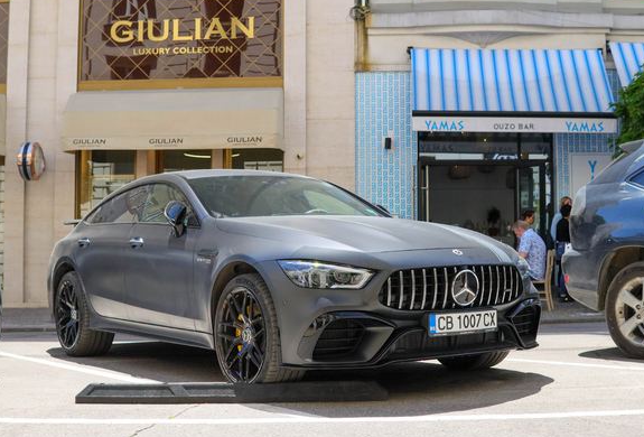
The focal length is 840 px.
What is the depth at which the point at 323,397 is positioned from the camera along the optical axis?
15.8 feet

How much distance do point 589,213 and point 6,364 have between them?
5.03 m

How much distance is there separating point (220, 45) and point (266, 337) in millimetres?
11993

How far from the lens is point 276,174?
6.52 meters

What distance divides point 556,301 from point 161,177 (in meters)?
9.64

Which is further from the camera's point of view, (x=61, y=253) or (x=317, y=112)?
(x=317, y=112)

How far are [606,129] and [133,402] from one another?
447 inches

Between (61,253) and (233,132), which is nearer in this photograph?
(61,253)

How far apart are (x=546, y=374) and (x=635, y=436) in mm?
1910

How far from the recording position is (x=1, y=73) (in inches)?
658

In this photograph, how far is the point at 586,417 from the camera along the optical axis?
4.28m

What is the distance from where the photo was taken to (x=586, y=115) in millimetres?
14266

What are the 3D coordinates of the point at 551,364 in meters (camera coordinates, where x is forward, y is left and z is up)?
(6.33, -1.73, -1.10)

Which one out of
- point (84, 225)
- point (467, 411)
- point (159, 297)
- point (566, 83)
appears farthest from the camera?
point (566, 83)

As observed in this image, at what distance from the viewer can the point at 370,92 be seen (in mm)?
15569

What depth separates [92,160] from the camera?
53.7 feet

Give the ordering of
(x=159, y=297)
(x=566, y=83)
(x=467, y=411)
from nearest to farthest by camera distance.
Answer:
(x=467, y=411) → (x=159, y=297) → (x=566, y=83)

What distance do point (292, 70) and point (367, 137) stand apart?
1.92 metres

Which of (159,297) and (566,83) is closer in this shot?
(159,297)

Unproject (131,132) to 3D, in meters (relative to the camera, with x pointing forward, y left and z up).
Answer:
(15.08, 3.44, 1.55)

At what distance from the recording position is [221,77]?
1592cm

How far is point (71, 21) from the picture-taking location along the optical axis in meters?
16.4

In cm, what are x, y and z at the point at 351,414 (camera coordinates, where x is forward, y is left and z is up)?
(447, -15, -104)
